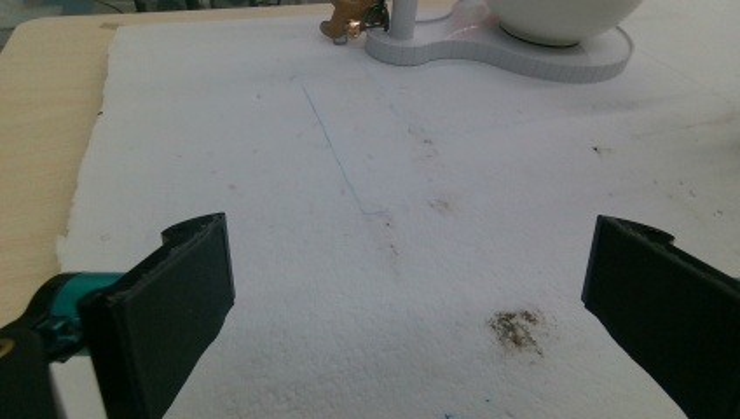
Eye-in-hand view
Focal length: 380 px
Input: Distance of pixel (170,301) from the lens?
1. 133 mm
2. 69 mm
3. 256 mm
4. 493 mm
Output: 2. 69 mm
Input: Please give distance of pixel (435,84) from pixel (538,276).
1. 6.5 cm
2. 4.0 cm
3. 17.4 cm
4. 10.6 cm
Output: 3. 17.4 cm
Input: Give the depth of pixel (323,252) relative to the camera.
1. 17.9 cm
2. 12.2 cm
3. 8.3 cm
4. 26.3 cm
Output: 1. 17.9 cm
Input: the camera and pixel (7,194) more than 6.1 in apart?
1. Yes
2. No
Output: 1. Yes
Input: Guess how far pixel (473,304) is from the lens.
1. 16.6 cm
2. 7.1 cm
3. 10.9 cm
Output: 1. 16.6 cm
